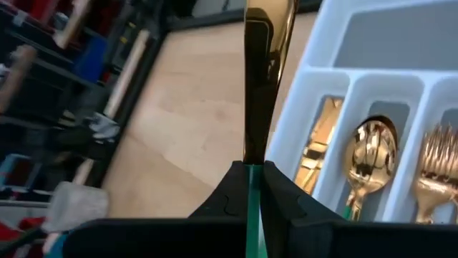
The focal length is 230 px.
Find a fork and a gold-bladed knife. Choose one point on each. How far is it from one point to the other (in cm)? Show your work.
Fork: pixel (436, 168), depth ≈ 18.3 cm
Gold-bladed knife: pixel (266, 65), depth ≈ 8.6 cm
Difference across the image ≈ 16.2 cm
Depth difference = 18.3 - 8.6 = 9.7 cm
Distance = sqrt(difference across the image^2 + depth difference^2) = sqrt(16.2^2 + 9.7^2) = 18.9 cm
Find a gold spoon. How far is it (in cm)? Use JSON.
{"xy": [371, 153], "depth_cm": 20.6}
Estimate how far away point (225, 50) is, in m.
0.45
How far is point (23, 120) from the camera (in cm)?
204.9
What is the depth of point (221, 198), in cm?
6.8
